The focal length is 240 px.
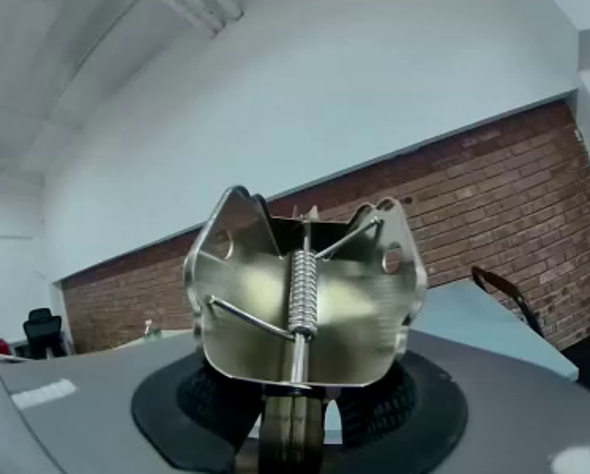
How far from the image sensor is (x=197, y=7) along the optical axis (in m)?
1.095

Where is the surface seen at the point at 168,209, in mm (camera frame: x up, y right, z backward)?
(169, -861, -1496)

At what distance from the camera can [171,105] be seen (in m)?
1.477

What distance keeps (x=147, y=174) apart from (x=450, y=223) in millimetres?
1978

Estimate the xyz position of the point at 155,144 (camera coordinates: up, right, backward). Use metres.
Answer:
(0.663, -1.055, -1.544)

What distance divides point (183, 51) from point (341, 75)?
1365mm

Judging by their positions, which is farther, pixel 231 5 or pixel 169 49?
pixel 169 49

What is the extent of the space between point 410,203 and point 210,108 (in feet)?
4.313

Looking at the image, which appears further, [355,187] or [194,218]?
[194,218]

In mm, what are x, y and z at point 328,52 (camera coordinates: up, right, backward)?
(969, 180, -1026)

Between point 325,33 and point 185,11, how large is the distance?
0.999 m

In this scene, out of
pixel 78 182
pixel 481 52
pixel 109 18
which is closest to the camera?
pixel 481 52

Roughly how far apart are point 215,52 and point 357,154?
1.269 metres

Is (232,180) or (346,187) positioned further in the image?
(232,180)

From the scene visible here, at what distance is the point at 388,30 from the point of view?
898 mm

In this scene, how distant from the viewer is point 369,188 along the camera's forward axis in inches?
44.76

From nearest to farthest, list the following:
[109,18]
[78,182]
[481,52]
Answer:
1. [481,52]
2. [109,18]
3. [78,182]

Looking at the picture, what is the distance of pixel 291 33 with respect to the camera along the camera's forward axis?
3.599ft

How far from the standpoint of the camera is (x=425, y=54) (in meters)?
0.849

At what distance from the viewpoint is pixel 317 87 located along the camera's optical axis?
1065 mm

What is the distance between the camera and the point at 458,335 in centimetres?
59.3

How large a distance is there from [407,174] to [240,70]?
117.4 centimetres

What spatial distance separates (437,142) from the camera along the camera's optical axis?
0.992 metres
